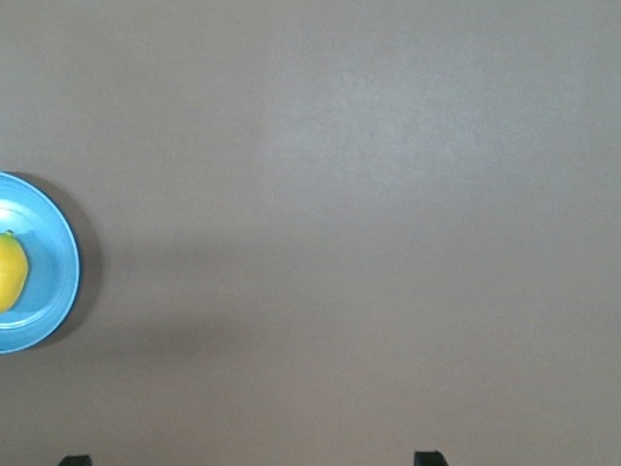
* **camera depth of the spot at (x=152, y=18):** 57 cm
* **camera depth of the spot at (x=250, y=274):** 60 cm
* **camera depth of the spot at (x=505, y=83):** 59 cm
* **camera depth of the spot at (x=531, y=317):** 62 cm
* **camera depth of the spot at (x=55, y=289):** 59 cm
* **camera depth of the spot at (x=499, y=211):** 60 cm
